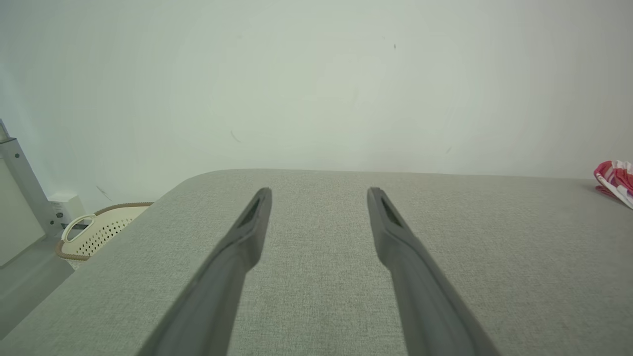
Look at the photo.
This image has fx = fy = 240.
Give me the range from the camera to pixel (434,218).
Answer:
12.4 inches.
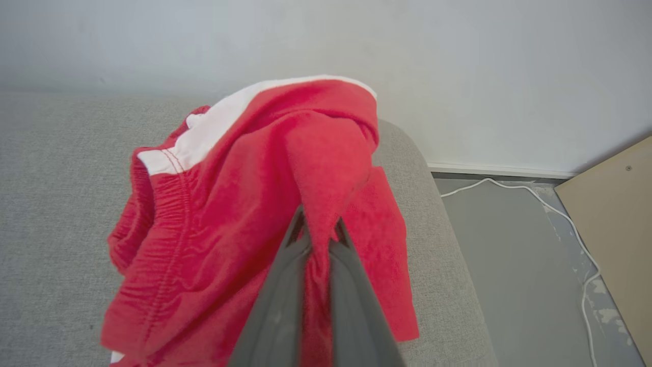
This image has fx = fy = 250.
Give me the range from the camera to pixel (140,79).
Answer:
16.4 inches.
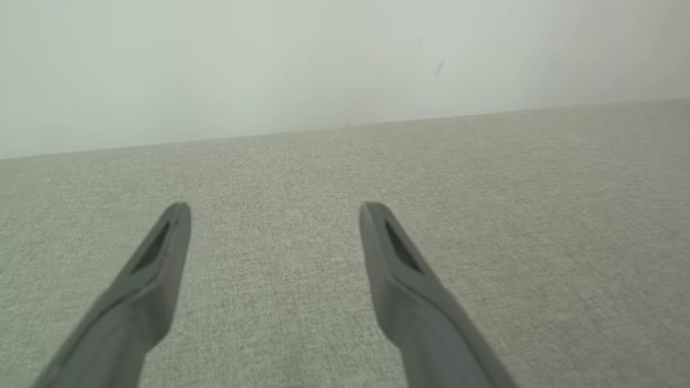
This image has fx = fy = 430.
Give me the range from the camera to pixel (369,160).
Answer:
12.2 inches.
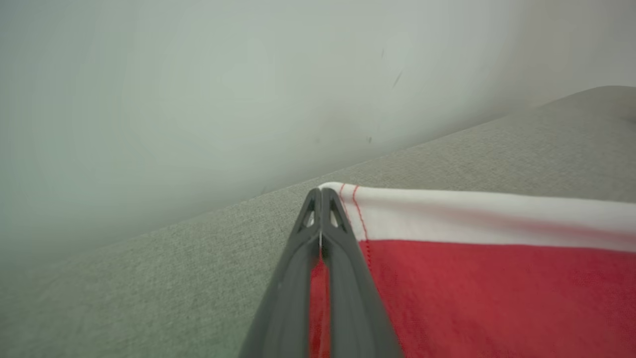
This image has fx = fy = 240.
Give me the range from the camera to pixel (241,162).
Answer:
11.2 inches.
